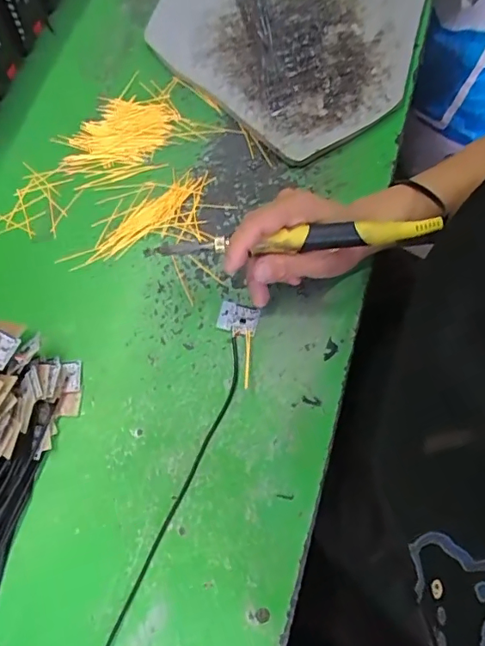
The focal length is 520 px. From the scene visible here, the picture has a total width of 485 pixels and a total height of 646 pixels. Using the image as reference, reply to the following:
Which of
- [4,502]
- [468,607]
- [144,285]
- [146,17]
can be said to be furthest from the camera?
[146,17]

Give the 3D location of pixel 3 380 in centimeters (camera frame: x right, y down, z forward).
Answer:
(-16.7, 4.1, 36.1)

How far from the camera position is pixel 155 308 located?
424mm

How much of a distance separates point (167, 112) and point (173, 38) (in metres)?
0.110

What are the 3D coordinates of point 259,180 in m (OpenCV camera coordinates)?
(0.015, -0.129, 0.467)

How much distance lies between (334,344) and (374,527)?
154 millimetres

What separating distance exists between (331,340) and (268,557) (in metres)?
0.170

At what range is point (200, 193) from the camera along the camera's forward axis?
0.457m

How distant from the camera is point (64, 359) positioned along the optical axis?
1.329ft

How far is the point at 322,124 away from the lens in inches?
18.68

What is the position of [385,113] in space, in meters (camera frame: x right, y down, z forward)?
(0.135, -0.197, 0.486)

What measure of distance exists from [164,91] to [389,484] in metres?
0.410

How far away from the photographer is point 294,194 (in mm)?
376

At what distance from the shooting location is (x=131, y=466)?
384 millimetres

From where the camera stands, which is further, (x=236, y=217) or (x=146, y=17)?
(x=146, y=17)

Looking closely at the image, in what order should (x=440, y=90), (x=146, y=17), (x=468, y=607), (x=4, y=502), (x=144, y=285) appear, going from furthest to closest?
(x=440, y=90) > (x=146, y=17) > (x=144, y=285) > (x=4, y=502) > (x=468, y=607)

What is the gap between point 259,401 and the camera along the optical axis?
404 mm

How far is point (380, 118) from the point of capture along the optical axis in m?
0.483

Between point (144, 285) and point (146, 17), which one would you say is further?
point (146, 17)

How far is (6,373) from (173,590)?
0.192 metres

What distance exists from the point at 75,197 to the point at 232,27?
0.228m

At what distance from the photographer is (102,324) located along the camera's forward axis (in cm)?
41.9

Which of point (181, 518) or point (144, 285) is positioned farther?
point (144, 285)
